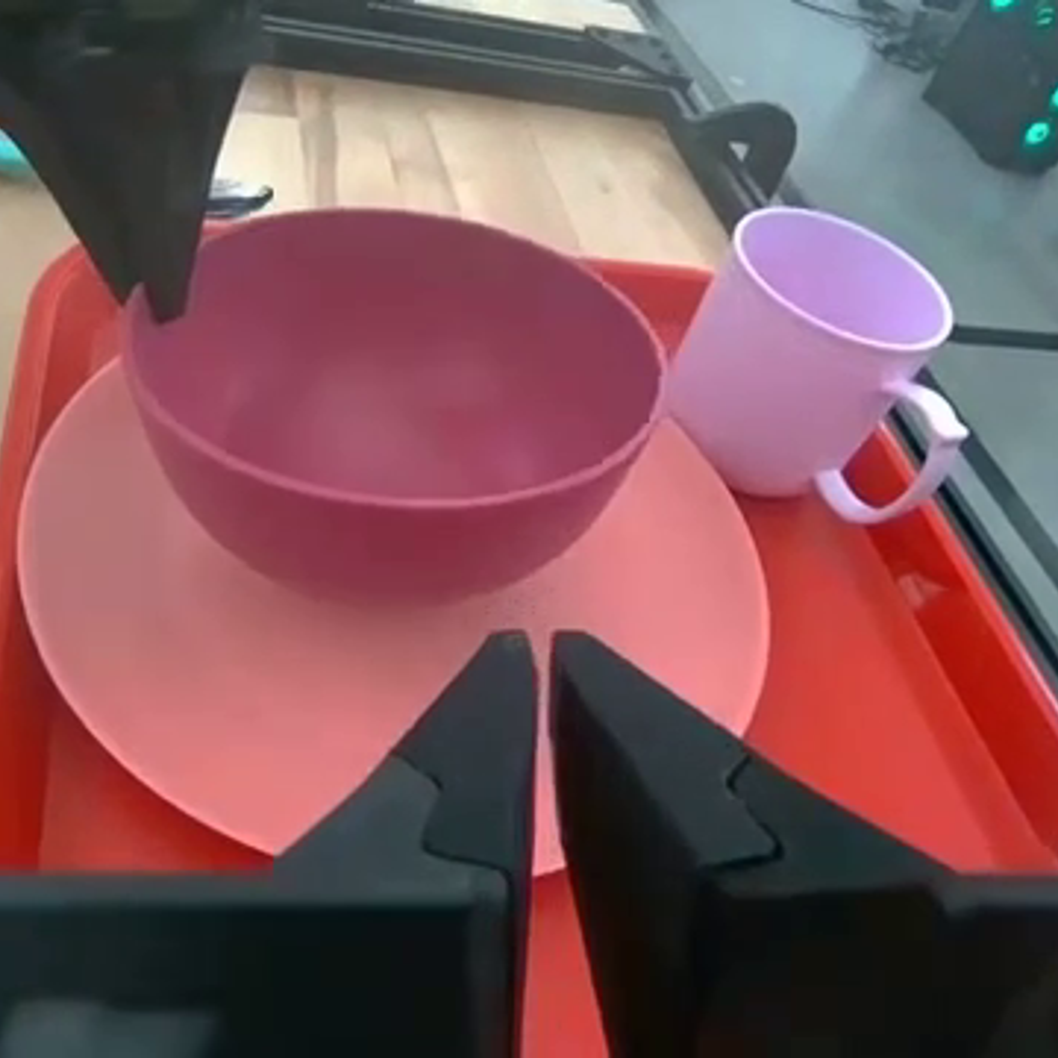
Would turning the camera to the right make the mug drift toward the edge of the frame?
no
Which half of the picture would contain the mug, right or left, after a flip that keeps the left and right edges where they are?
right
